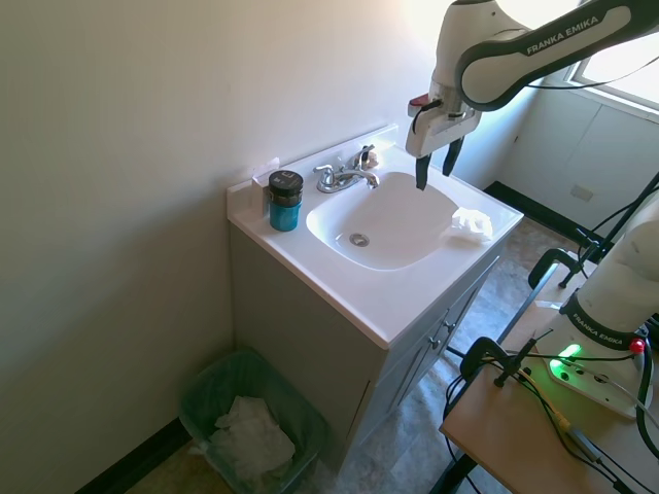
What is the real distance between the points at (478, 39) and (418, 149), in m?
0.198
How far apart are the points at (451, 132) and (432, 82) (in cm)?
10.6
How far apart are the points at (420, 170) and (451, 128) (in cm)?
9.9
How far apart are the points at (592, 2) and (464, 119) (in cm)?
31.5
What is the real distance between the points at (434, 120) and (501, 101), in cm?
15.1
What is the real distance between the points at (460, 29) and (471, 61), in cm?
9.8
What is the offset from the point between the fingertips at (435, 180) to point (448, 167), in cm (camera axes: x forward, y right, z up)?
0.5, 3.1, 3.0
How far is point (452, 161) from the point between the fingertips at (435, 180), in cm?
5.5
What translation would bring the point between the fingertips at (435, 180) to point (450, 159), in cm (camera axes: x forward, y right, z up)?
-0.9, 3.1, 4.5
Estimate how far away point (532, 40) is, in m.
0.540
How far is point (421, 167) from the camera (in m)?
0.820
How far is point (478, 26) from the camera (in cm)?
64.4
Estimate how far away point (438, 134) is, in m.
0.766
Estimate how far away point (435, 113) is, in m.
0.745
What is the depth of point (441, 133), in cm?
77.1
